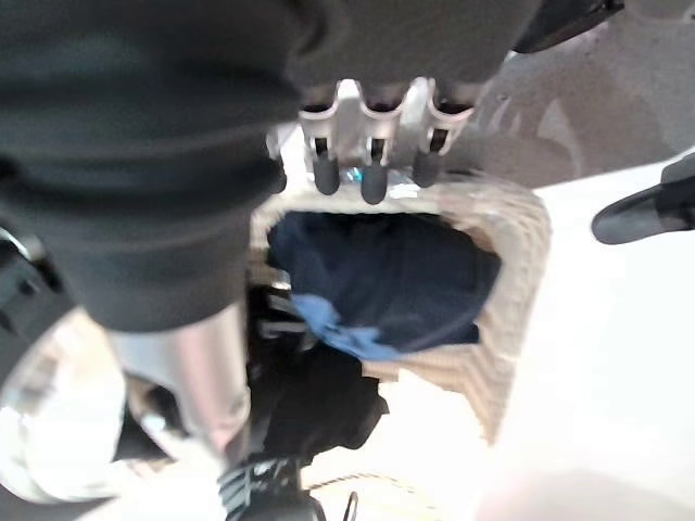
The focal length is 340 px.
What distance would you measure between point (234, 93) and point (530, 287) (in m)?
0.295

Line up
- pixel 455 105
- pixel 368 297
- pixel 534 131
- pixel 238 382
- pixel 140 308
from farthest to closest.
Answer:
1. pixel 534 131
2. pixel 368 297
3. pixel 455 105
4. pixel 238 382
5. pixel 140 308

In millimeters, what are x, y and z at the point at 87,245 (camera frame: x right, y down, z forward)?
(-40, -5, 56)

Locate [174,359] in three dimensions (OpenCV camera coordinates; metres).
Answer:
(-0.034, 0.018, 0.075)

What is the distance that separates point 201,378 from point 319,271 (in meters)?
0.229

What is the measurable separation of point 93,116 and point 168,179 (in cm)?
1.2

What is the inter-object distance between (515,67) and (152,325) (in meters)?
0.566

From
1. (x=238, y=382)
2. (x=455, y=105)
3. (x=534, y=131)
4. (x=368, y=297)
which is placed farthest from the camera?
(x=534, y=131)

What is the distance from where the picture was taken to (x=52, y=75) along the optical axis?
41 mm

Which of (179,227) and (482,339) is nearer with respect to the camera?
(179,227)

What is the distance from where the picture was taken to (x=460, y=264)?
0.294 meters

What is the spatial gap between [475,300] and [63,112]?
296 mm

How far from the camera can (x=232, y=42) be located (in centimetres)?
4.6

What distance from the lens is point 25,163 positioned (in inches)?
1.96

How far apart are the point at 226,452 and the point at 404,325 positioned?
8.40 inches

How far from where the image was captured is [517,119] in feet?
1.613

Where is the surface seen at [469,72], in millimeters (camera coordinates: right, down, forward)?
(31, -46, 78)

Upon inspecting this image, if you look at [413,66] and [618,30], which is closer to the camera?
[413,66]

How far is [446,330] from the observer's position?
0.299 m

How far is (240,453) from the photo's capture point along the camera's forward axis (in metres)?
0.111

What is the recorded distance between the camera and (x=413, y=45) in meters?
0.066

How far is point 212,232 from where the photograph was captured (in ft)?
0.199

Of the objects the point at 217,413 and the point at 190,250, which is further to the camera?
the point at 217,413
